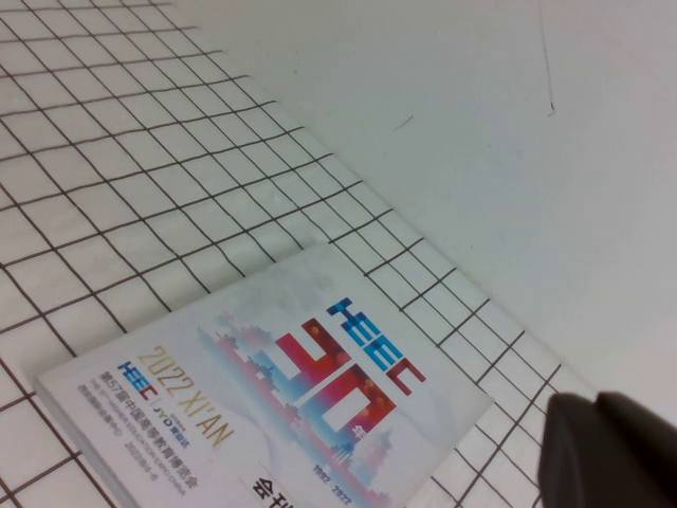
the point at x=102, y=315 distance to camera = 45 centimeters
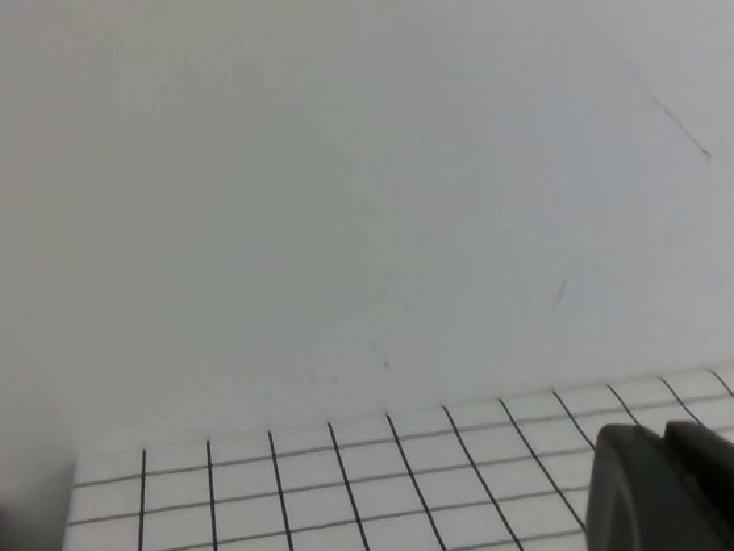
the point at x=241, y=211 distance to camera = 61 centimeters
